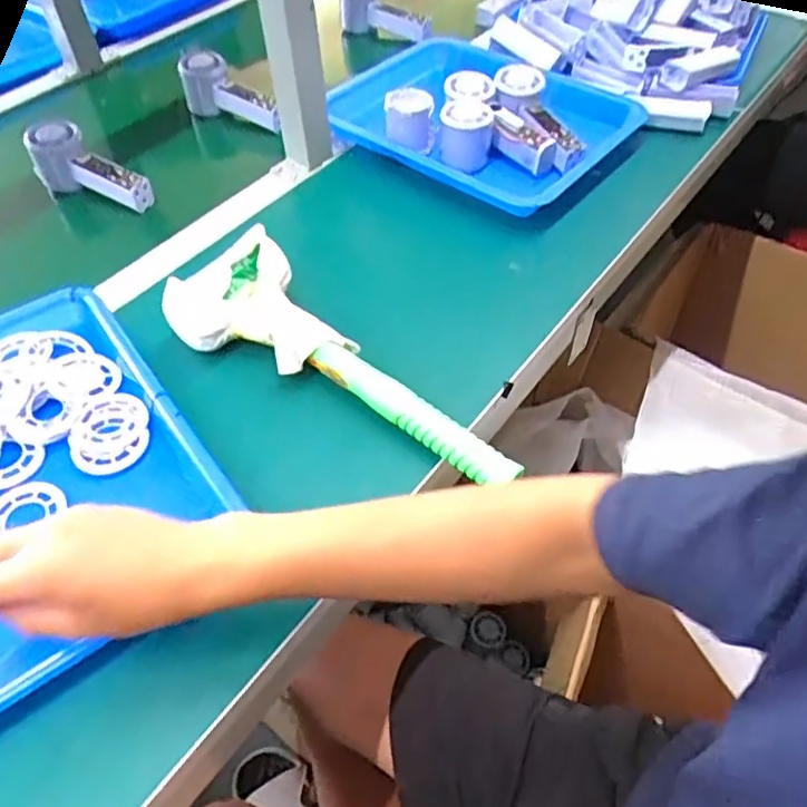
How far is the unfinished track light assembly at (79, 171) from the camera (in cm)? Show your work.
Edge pixels: (27, 128), (141, 213)
Actual span ≈ 15.8 cm
Span in the image = √((141 - 27)² + (213 - 128)²) = 142 px
Focal length ≈ 670 px
Distance from the camera = focal length · actual span / span in the image = 670 · 15.8 / 142 = 74.5 cm
